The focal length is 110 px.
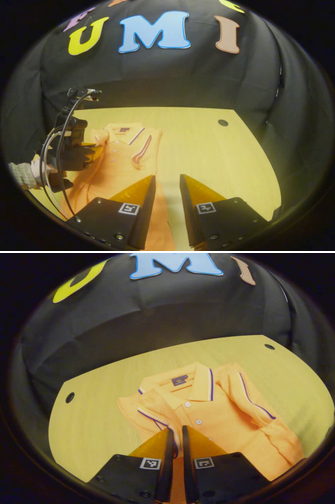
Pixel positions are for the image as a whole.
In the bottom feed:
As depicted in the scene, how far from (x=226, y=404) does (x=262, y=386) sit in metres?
0.137

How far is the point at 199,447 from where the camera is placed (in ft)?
0.273

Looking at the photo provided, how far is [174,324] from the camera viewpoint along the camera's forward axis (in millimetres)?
406

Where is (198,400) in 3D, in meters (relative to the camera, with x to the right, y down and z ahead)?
(0.062, 0.052, 0.217)

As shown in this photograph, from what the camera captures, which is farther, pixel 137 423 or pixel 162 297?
pixel 162 297

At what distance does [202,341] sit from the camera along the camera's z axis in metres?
0.455

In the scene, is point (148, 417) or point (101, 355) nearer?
point (148, 417)

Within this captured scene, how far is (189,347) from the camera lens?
0.426 meters

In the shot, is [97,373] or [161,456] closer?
[161,456]

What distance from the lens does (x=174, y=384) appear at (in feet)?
0.880

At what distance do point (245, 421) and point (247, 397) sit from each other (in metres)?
0.053

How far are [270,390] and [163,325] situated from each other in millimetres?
447

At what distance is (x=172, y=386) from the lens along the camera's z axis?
0.862 feet

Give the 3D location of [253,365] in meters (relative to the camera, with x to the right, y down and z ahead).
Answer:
(0.279, -0.051, 0.284)

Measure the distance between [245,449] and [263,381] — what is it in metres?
0.217

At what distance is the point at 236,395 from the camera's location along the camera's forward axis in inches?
7.20

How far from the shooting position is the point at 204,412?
195 mm
